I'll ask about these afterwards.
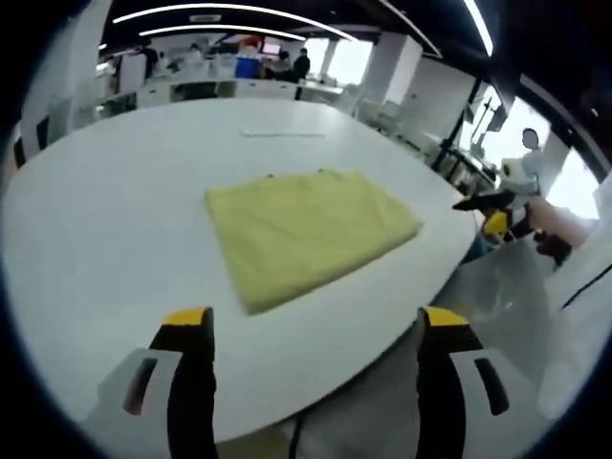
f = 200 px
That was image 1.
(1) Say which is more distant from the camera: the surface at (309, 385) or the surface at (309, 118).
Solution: surface at (309, 118)
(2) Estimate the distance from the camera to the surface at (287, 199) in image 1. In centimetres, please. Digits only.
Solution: 33.3
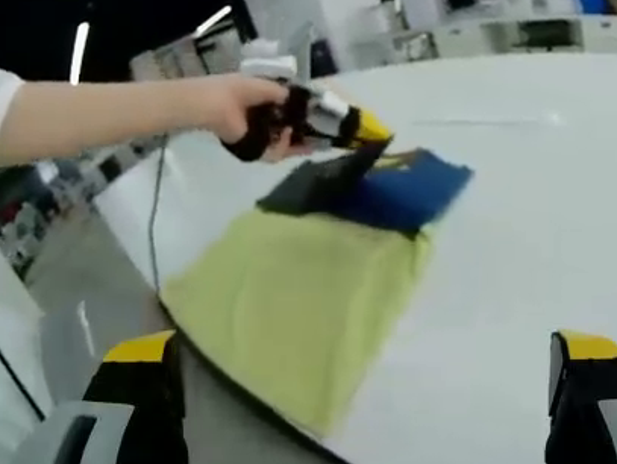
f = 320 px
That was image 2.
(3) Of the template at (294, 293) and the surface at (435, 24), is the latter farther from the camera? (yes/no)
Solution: yes
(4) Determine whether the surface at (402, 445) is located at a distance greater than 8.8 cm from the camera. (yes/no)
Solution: yes
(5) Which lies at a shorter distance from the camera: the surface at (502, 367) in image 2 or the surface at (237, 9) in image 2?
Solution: surface at (502, 367) in image 2
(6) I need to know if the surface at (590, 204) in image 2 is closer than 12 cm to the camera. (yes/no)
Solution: no
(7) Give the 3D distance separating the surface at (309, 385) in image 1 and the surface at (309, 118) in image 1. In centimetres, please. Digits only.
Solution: 91.9
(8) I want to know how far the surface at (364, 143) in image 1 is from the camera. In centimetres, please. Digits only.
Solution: 72.7
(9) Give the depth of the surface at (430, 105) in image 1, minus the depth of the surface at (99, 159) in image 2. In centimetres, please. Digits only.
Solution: -132.3
